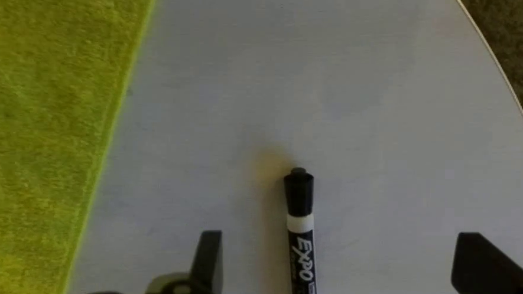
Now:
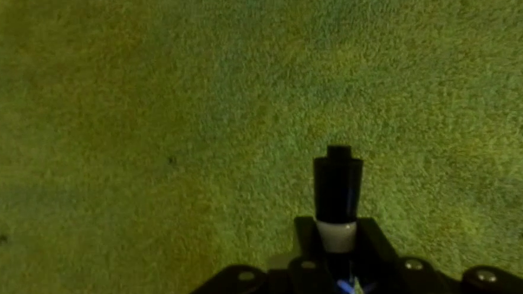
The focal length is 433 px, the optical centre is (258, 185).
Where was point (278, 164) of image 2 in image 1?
out of view
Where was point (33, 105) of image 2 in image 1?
out of view
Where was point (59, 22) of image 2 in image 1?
out of view
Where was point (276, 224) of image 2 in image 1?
out of view
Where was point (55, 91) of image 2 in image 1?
out of view
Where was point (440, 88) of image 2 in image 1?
out of view
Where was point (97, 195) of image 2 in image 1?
out of view
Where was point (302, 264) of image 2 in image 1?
on the gripper
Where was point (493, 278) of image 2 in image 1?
on the gripper
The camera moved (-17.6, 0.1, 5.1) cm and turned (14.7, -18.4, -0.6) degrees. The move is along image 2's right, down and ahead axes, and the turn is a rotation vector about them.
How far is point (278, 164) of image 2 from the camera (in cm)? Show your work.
Same point in image 1: out of view, so can't triangulate
Depth ≈ 21.1 cm
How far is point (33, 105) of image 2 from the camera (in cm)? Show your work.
Same point in image 1: out of view, so can't triangulate
Depth ≈ 22.2 cm
